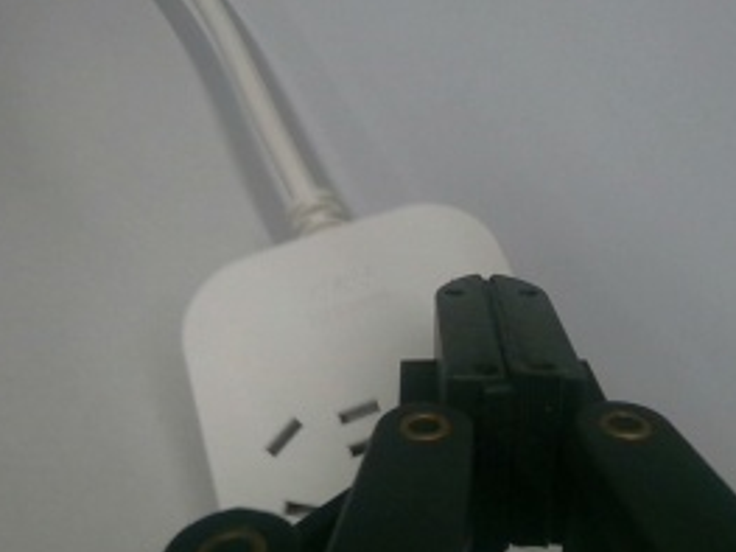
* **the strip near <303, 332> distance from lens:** 12 cm
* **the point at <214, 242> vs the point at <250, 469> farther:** the point at <214, 242>
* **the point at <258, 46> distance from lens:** 20 cm
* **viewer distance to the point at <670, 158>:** 17 cm
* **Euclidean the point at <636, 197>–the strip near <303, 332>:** 10 cm
